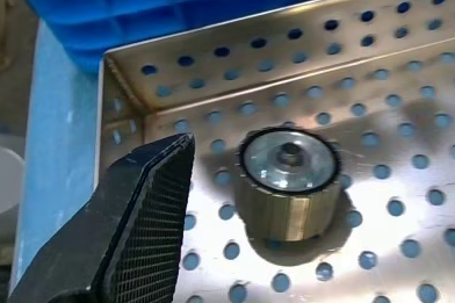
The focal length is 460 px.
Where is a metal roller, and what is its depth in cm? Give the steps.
Position in the image: (289, 186)
Opposite edges: (286, 241), (290, 128)
Size in pixels = sqrt((290 - 286)**2 + (241 - 128)**2) = 113 px
True size ~ 3.7 cm
Distance = focal length * true size / size in pixels = 460 * 3.7 / 113 = 15.1 cm
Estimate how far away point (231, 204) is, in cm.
16.7
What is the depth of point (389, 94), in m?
0.188
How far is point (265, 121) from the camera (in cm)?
18.7
